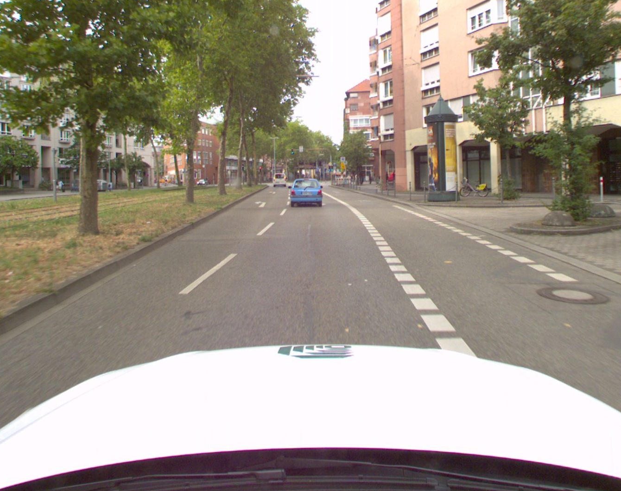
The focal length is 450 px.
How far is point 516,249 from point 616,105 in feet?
51.4

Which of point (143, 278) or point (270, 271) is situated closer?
point (143, 278)

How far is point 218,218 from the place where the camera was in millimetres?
16610

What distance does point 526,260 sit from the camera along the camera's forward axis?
806 centimetres

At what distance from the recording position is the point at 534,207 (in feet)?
58.5

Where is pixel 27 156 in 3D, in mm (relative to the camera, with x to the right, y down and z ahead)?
(-32769, -10154, 50907)

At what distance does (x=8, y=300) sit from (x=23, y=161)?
54.9 metres

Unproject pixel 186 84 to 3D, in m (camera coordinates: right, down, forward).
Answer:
(-5.90, -7.57, 20.48)

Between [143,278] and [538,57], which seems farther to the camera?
[538,57]

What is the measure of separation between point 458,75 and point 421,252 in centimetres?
2327

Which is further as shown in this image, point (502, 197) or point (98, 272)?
point (502, 197)

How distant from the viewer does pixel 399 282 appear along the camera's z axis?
6.48 metres

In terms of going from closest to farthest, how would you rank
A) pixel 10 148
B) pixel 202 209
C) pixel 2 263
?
pixel 2 263, pixel 202 209, pixel 10 148

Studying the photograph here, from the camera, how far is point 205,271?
290 inches

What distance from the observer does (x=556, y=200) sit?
12.3 meters

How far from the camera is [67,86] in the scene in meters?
8.47

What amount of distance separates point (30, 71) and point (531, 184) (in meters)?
26.7

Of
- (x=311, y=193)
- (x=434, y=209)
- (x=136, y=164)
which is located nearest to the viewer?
(x=434, y=209)

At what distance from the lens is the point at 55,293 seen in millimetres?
5598

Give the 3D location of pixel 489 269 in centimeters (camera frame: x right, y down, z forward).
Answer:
(284, 35, 732)

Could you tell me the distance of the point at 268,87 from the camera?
108 ft

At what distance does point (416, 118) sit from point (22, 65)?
1109 inches

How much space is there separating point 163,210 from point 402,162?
70.5 feet
